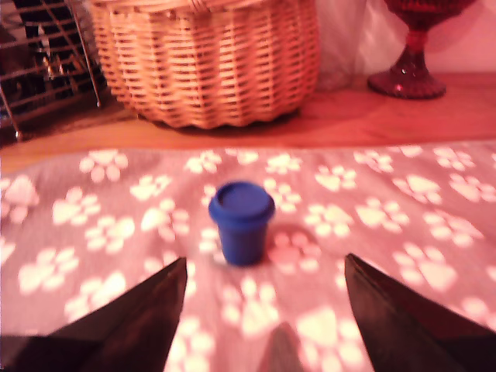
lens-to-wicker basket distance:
28.8 cm
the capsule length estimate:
4.8 cm
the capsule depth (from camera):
17.8 cm
